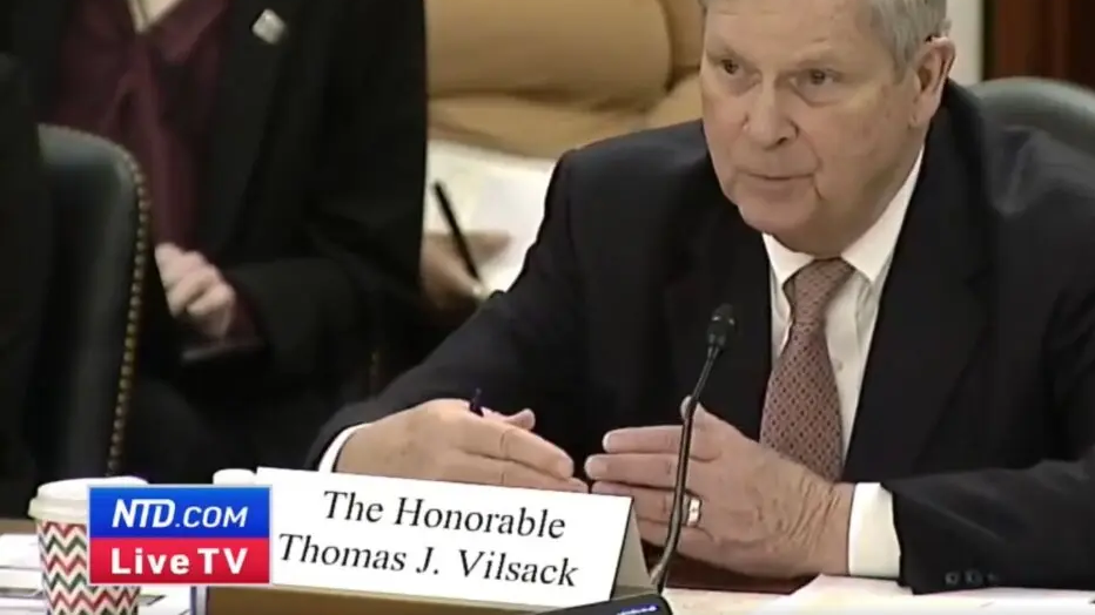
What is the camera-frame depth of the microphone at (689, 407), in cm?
645.4
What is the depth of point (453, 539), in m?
6.296
